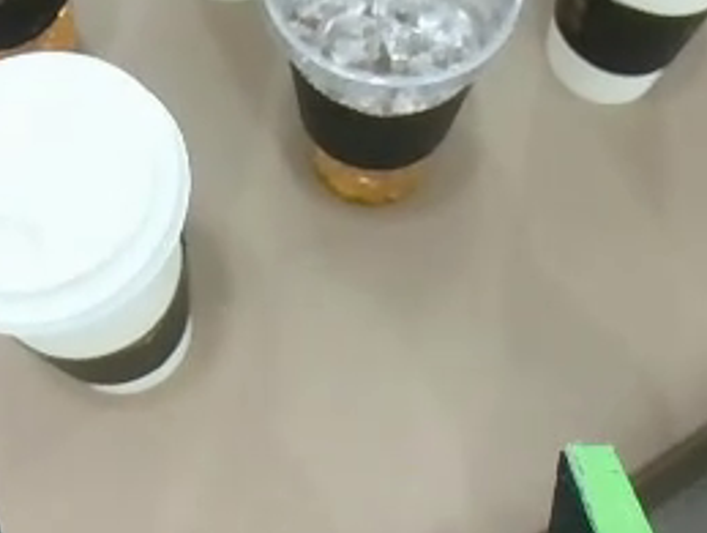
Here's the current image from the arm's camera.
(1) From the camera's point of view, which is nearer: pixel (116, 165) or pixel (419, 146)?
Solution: pixel (116, 165)
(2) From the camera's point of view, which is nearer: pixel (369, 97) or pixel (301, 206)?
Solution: pixel (369, 97)
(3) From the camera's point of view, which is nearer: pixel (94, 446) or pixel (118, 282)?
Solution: pixel (118, 282)
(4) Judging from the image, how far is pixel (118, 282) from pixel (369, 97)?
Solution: approx. 0.111 m
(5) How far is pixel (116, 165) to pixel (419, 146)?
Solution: approx. 0.148 m
